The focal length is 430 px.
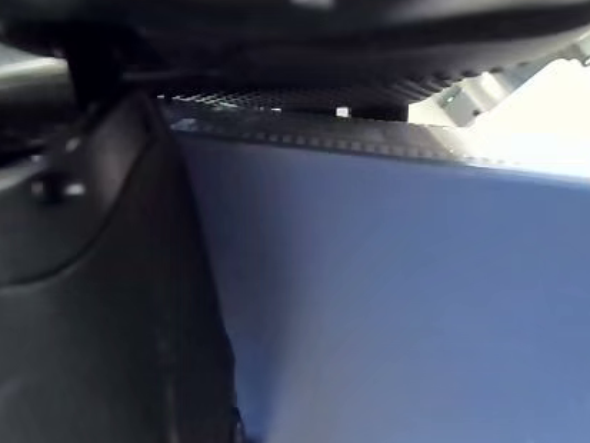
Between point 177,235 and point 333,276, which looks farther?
point 333,276

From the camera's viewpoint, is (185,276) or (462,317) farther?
(462,317)

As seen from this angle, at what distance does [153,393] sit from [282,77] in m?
0.050

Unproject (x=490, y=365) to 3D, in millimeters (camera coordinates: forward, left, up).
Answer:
(92, -39, -29)

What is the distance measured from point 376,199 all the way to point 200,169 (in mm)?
32

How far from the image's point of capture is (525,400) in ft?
0.318

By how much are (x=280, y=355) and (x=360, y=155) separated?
4.6 cm

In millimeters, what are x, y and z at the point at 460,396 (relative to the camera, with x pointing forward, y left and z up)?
(97, -35, -37)

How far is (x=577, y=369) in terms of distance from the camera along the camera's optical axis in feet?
0.305

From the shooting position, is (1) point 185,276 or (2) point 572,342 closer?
(1) point 185,276

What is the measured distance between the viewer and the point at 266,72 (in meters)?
0.060

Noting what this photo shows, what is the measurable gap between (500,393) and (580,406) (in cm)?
1.7

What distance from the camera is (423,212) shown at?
7.9 centimetres

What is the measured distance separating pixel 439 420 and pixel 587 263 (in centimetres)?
4.5

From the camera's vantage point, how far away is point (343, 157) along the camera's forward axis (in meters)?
0.076

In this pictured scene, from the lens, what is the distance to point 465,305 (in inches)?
3.41

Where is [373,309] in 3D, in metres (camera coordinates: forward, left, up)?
(0.088, -0.015, -0.017)

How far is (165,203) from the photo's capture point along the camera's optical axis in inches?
2.33

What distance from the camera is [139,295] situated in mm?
57

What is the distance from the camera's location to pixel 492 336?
0.293 feet
